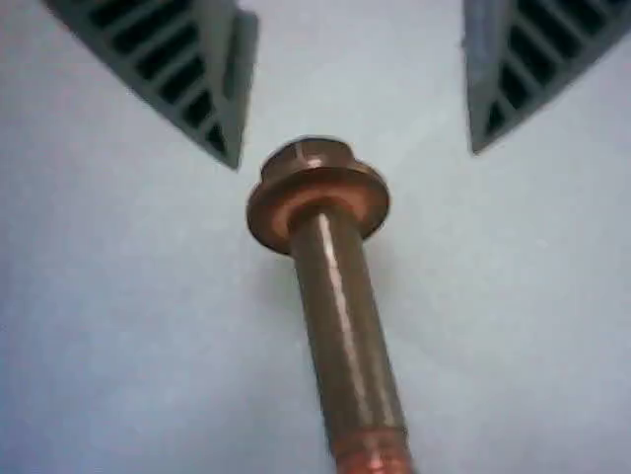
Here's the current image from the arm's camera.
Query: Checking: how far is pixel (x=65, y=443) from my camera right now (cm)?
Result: about 21.5 cm
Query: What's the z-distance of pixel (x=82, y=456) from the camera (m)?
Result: about 0.215 m
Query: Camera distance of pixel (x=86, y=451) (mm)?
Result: about 215 mm
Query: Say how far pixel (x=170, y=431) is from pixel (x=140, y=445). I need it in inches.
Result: about 0.6 in
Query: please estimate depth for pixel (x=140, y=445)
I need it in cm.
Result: about 21.6 cm
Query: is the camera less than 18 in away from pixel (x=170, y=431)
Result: yes
